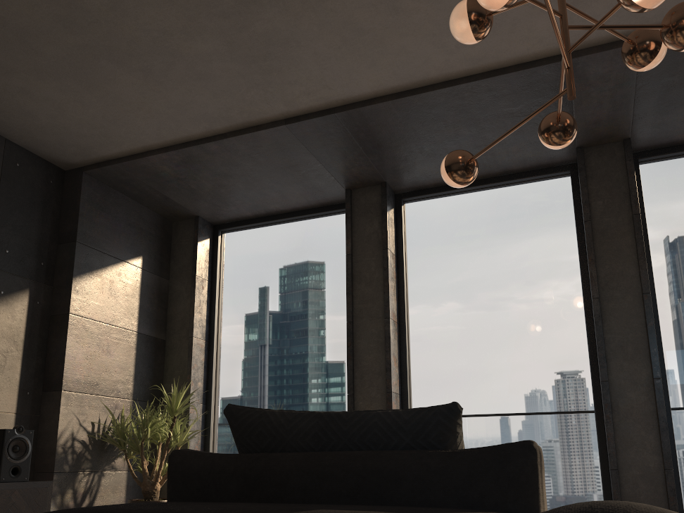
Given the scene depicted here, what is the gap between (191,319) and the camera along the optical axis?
5.78 meters

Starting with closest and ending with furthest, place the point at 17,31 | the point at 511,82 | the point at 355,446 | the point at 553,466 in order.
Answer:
the point at 355,446
the point at 17,31
the point at 511,82
the point at 553,466

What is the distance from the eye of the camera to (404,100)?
4263 millimetres

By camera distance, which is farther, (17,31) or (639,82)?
(639,82)

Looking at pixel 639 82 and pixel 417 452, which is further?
pixel 639 82

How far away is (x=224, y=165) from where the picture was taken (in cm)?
512

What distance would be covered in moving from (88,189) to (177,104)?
4.53 feet

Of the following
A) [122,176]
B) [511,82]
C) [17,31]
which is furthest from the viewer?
[122,176]

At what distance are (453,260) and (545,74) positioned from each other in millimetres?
1769

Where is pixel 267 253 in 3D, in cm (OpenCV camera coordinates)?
(-72, -2, 603)

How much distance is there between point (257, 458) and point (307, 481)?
0.44 feet

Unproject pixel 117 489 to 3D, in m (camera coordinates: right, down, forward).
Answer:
(-1.86, 1.92, 4.98)

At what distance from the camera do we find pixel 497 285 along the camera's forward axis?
5095mm

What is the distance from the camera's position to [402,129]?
4620 millimetres

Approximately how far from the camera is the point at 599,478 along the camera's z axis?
4386mm

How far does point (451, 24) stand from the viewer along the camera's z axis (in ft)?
9.40

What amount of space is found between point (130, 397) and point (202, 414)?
0.70 meters

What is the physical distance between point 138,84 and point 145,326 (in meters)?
2.33

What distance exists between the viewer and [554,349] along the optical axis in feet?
15.7

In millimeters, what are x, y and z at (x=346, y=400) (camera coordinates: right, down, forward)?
(40, 1239, 5282)

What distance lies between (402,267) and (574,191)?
1.52 meters

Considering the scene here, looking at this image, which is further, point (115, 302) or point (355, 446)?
point (115, 302)

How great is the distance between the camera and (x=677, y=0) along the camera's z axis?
349 centimetres
